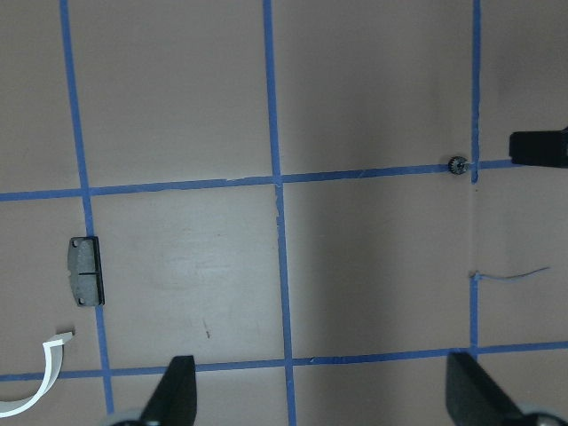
**Question:** What left-right and up-down translation of the end effector aligns it with the small dark gear at pixel 458,164, leaving depth alone? (in centimeters) Just the number. Use signs: + is right and down.
**Answer:** (17.7, -8.1)

**Question:** How far is the small dark gear at pixel 458,164 in front of your fingers, counting only the direction they point? (in centimeters) Just the number.
**Answer:** 30.2

